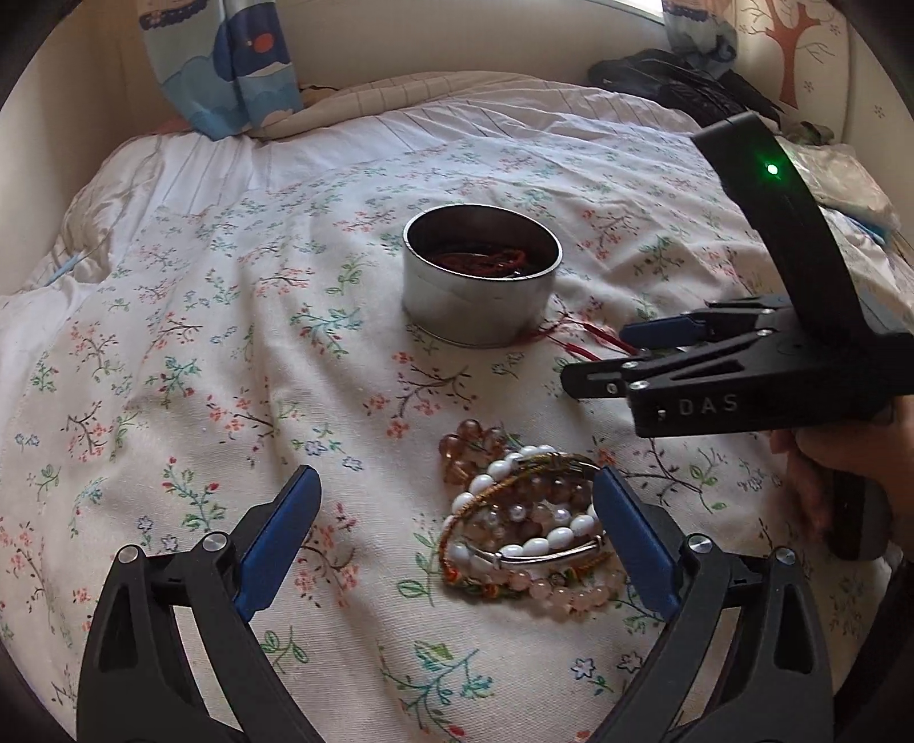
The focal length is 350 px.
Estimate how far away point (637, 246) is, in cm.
24.0
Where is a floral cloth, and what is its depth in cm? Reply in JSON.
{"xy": [200, 372], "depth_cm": 19.3}
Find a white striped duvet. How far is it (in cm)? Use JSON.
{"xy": [400, 132], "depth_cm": 52.7}
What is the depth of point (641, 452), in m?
0.150
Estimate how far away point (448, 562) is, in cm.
11.5
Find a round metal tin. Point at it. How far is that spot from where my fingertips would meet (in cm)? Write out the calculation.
Where the fingertips would meet: at (453, 464), depth ~ 13.1 cm
Round metal tin: at (478, 286), depth ~ 17.5 cm
Forward = object depth - fingertip depth = 17.5 - 13.1 = 4.4 cm
Right of the fingertips ~ 1.3 cm
Down from the fingertips ~ -7.8 cm
Total distance = sqrt(forward**2 + right**2 + down**2) = sqrt(4.4**2 + 1.3**2 + (-7.8)**2) = 9.0 cm
